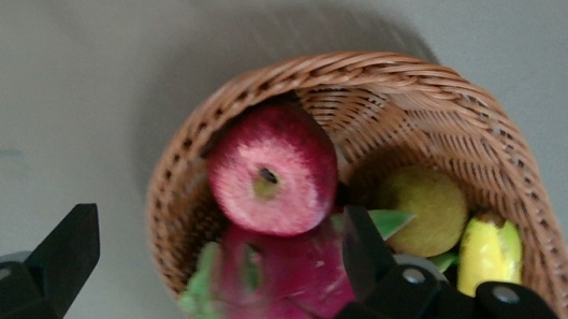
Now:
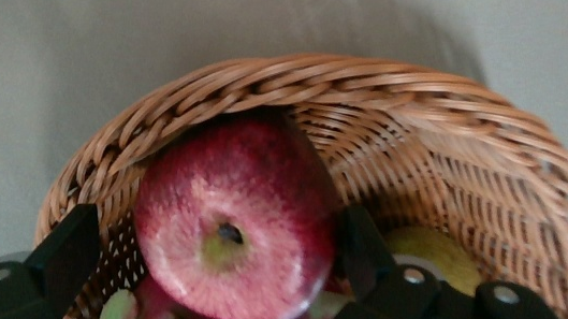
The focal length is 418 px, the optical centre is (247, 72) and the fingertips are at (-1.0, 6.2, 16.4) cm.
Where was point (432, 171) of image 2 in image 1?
[410, 124]
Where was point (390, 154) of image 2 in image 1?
[376, 118]
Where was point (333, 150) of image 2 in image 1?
[335, 123]
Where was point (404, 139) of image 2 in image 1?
[383, 105]
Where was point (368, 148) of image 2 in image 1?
[360, 117]
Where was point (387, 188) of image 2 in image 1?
[381, 144]
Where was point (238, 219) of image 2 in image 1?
[270, 164]
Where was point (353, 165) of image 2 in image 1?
[353, 132]
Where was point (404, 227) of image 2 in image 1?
[401, 169]
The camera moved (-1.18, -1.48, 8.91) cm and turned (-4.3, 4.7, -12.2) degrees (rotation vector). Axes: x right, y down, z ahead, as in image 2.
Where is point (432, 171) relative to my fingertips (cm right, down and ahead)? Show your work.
Same point in image 1: (410, 124)
Lens distortion: small
Without the rotation = (410, 124) rotated by (4.3, -4.7, 12.2) degrees = (360, 120)
Shift in x = 360 - 432 = -72 px
Pixels from centre = 360 - 247 = 113 px
Depth = (focal length × move right - pixels from centre × move ahead) / shift = (418 × (-1.18) - 113 × 8.91) / (-72) = (-493.24 - 1006.83) / (-72) = -1500.07 / (-72) = 20.8 cm
Right of the camera = (x - centre x) × depth / focal length = (432 - 247) × 20.8 / 418 = 9.2 cm
Down from the camera = (y - centre y) × depth / focal length = (171 - 72) × 20.8 / 418 = 4.9 cm
Offset = (right, down, depth) - fingertips = (9.2, 4.9, 20.8) - (-1.0, 6.2, 16.4) = (10.2, -1.3, 4.4) cm
Between the fingers? no
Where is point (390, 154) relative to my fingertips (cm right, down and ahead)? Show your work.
Same point in image 1: (376, 118)
Lens distortion: small
Without the rotation = (376, 118) rotated by (4.3, -4.7, 12.2) degrees = (330, 108)
Shift in x = 330 - 390 = -60 px
Pixels from centre = 330 - 247 = 83 px
Depth = (focal length × move right - pixels from centre × move ahead) / shift = (418 × (-1.18) - 83 × 8.91) / (-60) = (-493.24 - 739.53) / (-60) = -1232.77 / (-60) = 20.5 cm
Right of the camera = (x - centre x) × depth / focal length = (390 - 247) × 20.5 / 418 = 7.0 cm
Down from the camera = (y - centre y) × depth / focal length = (154 - 72) × 20.5 / 418 = 4.0 cm
Offset = (right, down, depth) - fingertips = (7.0, 4.0, 20.5) - (-1.0, 6.2, 16.4) = (8.0, -2.2, 4.1) cm
Between the fingers? no
